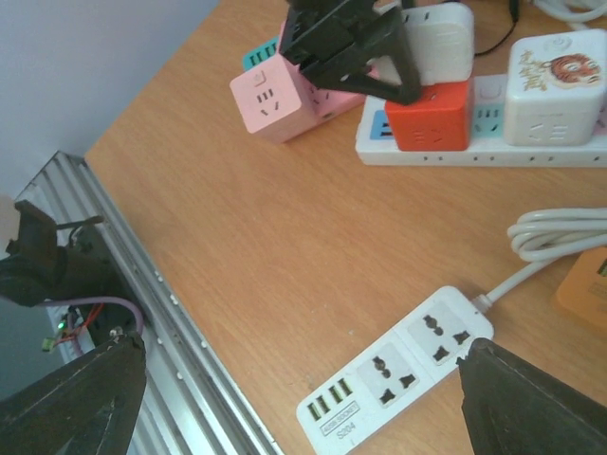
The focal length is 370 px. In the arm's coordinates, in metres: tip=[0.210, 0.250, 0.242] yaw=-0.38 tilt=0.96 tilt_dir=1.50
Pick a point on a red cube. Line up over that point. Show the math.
Red cube: at (432, 114)
Spot straight below the gripper: (417, 386)
Error right in the image ≈ 0.042 m
Error up in the image ≈ 0.180 m
Image right, in the arm's axes = (cos(yaw), sin(yaw)) = (cos(-0.38), sin(-0.38)) = (0.929, -0.371)
Image up, in the arm's axes = (-sin(yaw), cos(yaw)) = (0.371, 0.929)
Move = error right * image right + error up * image up = 0.042 * (0.929, -0.371) + 0.180 * (0.371, 0.929) = (0.106, 0.152) m
Target = tip + move = (0.210, 0.250) + (0.106, 0.152) = (0.316, 0.402) m
Distance to move = sqrt(0.106^2 + 0.152^2) = 0.185 m
Lined up to begin with (within 0.02 m)? 0.185 >= 0.02, so no
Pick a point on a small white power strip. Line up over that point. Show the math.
Small white power strip: at (394, 374)
Spot straight below the gripper: (417, 386)
Error right in the image ≈ -0.015 m
Error up in the image ≈ 0.008 m
Image right, in the arm's axes = (cos(yaw), sin(yaw)) = (cos(-0.38), sin(-0.38)) = (0.929, -0.371)
Image up, in the arm's axes = (-sin(yaw), cos(yaw)) = (0.371, 0.929)
Move = error right * image right + error up * image up = -0.015 * (0.929, -0.371) + 0.008 * (0.371, 0.929) = (-0.011, 0.013) m
Target = tip + move = (0.210, 0.250) + (-0.011, 0.013) = (0.199, 0.263) m
Distance to move = sqrt((-0.011)^2 + 0.013^2) = 0.017 m
Lined up to begin with (within 0.02 m)? 0.017 < 0.02, so yes
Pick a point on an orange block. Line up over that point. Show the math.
Orange block: at (583, 289)
Spot straight below the gripper: (417, 386)
Error right in the image ≈ 0.113 m
Error up in the image ≈ 0.056 m
Image right, in the arm's axes = (cos(yaw), sin(yaw)) = (cos(-0.38), sin(-0.38)) = (0.929, -0.371)
Image up, in the arm's axes = (-sin(yaw), cos(yaw)) = (0.371, 0.929)
Move = error right * image right + error up * image up = 0.113 * (0.929, -0.371) + 0.056 * (0.371, 0.929) = (0.126, 0.010) m
Target = tip + move = (0.210, 0.250) + (0.126, 0.010) = (0.336, 0.260) m
Distance to move = sqrt(0.126^2 + 0.010^2) = 0.126 m
Lined up to begin with (within 0.02 m)? 0.126 >= 0.02, so no
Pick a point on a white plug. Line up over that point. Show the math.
White plug: at (436, 43)
Spot straight below the gripper: (417, 386)
Error right in the image ≈ 0.053 m
Error up in the image ≈ 0.200 m
Image right, in the arm's axes = (cos(yaw), sin(yaw)) = (cos(-0.38), sin(-0.38)) = (0.929, -0.371)
Image up, in the arm's axes = (-sin(yaw), cos(yaw)) = (0.371, 0.929)
Move = error right * image right + error up * image up = 0.053 * (0.929, -0.371) + 0.200 * (0.371, 0.929) = (0.123, 0.166) m
Target = tip + move = (0.210, 0.250) + (0.123, 0.166) = (0.333, 0.416) m
Distance to move = sqrt(0.123^2 + 0.166^2) = 0.207 m
Lined up to begin with (within 0.02 m)? 0.207 >= 0.02, so no
